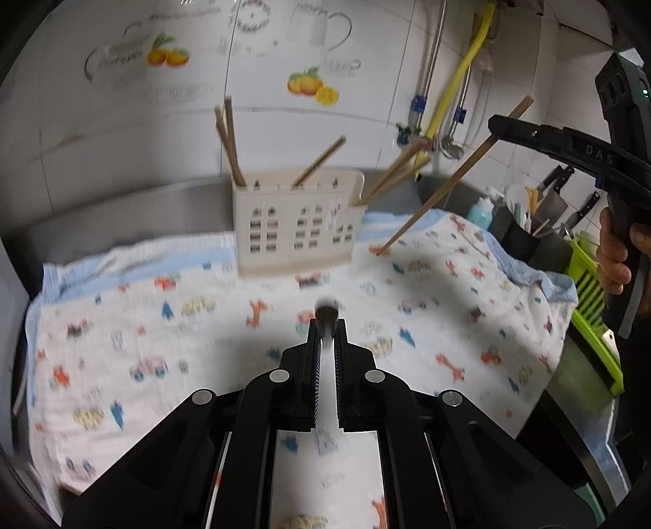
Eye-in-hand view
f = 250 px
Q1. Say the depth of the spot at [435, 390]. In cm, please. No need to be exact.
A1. 26 cm.

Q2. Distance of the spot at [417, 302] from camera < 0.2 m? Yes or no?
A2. No.

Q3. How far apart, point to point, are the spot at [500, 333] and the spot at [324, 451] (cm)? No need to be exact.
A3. 35 cm.

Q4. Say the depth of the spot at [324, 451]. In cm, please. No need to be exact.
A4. 19 cm.

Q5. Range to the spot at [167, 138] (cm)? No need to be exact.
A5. 29 cm.

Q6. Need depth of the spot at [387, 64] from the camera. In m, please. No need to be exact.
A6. 0.37 m.

